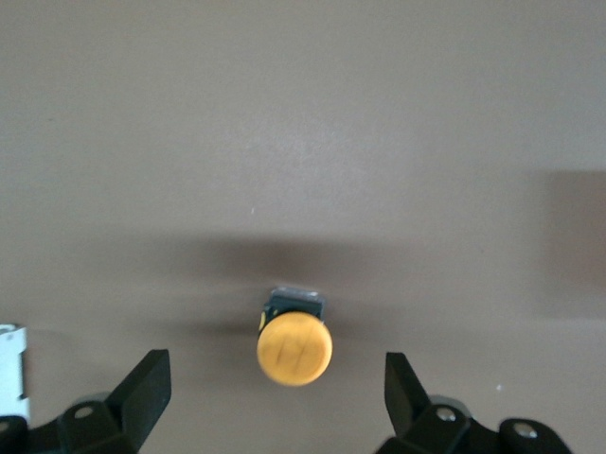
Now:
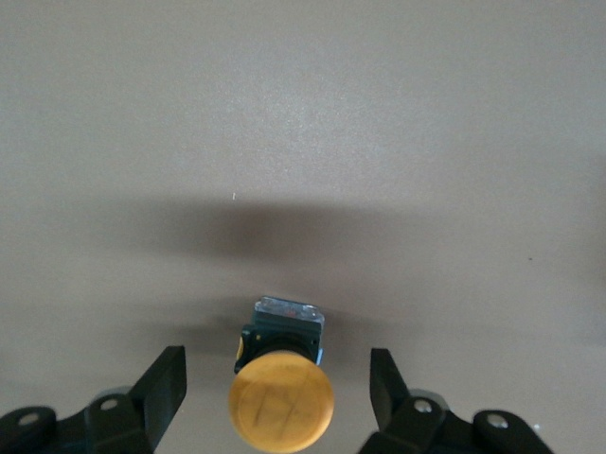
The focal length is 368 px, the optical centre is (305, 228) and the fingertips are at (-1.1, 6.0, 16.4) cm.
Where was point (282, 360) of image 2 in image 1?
[295, 317]
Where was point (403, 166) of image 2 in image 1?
[380, 184]
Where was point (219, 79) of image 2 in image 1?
[239, 124]
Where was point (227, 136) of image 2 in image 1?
[247, 166]
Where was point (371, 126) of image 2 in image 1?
[354, 154]
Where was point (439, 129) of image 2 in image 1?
[405, 155]
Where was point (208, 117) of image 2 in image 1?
[231, 153]
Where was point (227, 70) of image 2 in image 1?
[246, 118]
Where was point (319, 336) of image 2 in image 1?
[321, 310]
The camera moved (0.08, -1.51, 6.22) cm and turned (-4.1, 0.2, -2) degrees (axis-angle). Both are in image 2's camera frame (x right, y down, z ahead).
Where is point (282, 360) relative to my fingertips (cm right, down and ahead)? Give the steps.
Match in image 1: (295, 317)
Lens distortion: small
With the camera's turn undone = (295, 317) rotated by (4.1, -0.2, 2) degrees = (291, 289)
Parallax in y = 289 - 360 = -71 px
Pixels from centre = 289 - 228 = 61 px
Depth = (focal length * move down - pixels from centre * move ahead) / parallax = (368 * (-1.51) - 61 * 6.22) / (-71) = (-555.68 - 379.42) / (-71) = -935.1 / (-71) = 13.2 cm
Right of the camera = (x - centre x) * depth / focal length = (282 - 305) * 13.2 / 368 = -0.8 cm
Down from the camera = (y - centre y) * depth / focal length = (360 - 228) * 13.2 / 368 = 4.7 cm
Offset = (right, down, depth) - fingertips = (-0.8, 4.7, 13.2) - (-1.1, 6.0, 16.4) = (0.3, -1.3, -3.2) cm
Between the fingers? maybe
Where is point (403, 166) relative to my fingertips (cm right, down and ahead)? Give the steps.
Match in image 1: (380, 184)
Lens distortion: small
With the camera's turn undone = (380, 184) rotated by (4.1, -0.2, 2) degrees = (381, 160)
Parallax in x = 381 - 403 = -22 px
Pixels from centre = 381 - 305 = 76 px
Depth = (focal length * move right - pixels from centre * move ahead) / parallax = (368 * 0.08 - 76 * 6.22) / (-22) = (29.44 - 472.72) / (-22) = -443.28 / (-22) = 20.1 cm
Right of the camera = (x - centre x) * depth / focal length = (403 - 305) * 20.1 / 368 = 5.4 cm
Down from the camera = (y - centre y) * depth / focal length = (166 - 228) * 20.1 / 368 = -3.4 cm
Offset = (right, down, depth) - fingertips = (5.4, -3.4, 20.1) - (-1.1, 6.0, 16.4) = (6.5, -9.4, 3.7) cm
Between the fingers? no
